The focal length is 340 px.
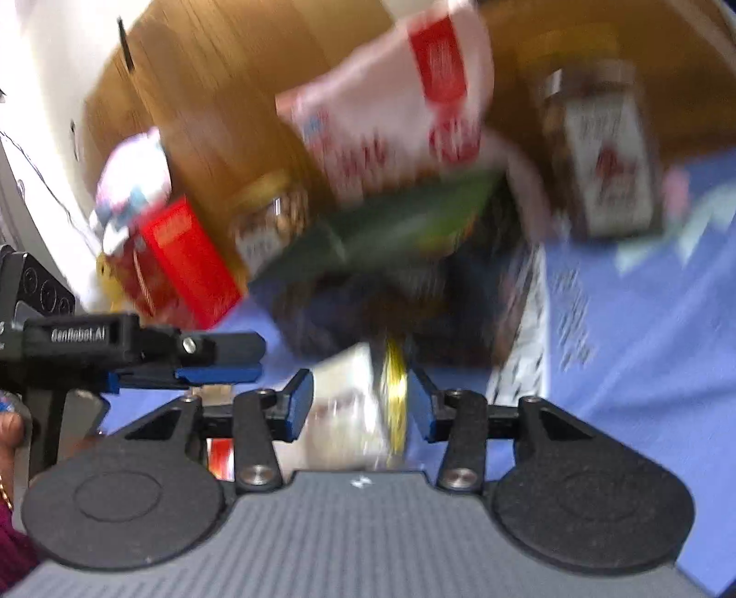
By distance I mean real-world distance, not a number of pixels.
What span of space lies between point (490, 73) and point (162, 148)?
0.503 meters

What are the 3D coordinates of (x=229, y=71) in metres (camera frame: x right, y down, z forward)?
(-0.167, -0.287, 0.344)

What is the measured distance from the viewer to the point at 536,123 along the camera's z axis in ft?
0.781

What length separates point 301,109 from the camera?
30.2 centimetres

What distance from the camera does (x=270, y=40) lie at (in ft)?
1.003

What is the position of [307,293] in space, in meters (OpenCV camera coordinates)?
(-0.034, -0.002, 0.219)

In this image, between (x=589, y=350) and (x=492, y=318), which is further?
(x=492, y=318)

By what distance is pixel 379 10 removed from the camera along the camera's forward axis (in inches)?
10.19

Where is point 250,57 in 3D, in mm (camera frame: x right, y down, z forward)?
(-133, -291, 325)

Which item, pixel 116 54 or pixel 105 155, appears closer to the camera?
pixel 116 54

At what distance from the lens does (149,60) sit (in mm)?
365

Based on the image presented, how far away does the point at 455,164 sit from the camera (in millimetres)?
245

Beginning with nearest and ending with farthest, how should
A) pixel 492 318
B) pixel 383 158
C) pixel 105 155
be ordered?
1. pixel 492 318
2. pixel 383 158
3. pixel 105 155

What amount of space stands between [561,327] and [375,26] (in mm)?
326

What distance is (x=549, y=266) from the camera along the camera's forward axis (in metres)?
0.229

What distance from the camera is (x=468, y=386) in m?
0.178

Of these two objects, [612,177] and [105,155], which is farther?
[105,155]

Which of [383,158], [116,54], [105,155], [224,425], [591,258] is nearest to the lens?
[224,425]

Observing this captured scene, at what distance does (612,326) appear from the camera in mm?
148

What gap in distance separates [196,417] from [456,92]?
270 mm

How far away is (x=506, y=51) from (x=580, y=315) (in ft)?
0.771

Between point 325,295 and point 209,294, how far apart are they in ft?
1.184

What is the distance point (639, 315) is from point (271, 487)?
0.189 m
